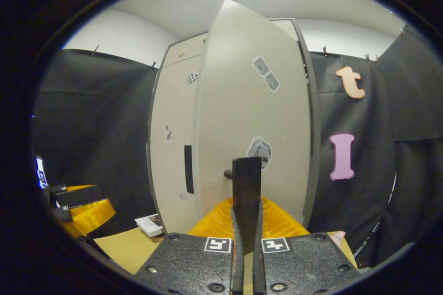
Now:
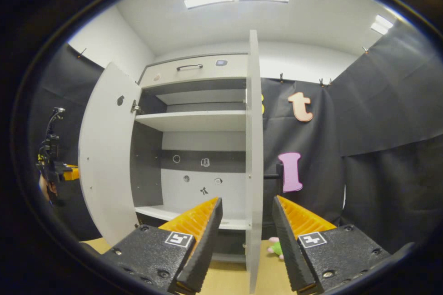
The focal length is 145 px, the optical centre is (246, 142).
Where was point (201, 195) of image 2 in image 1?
hidden
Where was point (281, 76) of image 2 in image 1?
[324, 50]
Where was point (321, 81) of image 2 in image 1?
[367, 57]
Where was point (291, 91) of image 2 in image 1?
[338, 65]
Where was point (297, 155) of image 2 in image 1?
[350, 137]
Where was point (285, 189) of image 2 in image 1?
[334, 176]
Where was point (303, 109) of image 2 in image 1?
[354, 85]
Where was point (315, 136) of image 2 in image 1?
[369, 116]
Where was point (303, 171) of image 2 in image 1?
[356, 156]
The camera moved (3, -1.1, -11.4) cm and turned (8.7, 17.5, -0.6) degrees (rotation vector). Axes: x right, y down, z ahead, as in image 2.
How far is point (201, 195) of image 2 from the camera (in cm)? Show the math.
In image 1: hidden, so can't triangulate
Depth ≈ 75.2 cm
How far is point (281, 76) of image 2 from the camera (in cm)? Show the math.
In image 1: (324, 50)
Lens distortion: too large to triangulate
Depth ≈ 118.5 cm
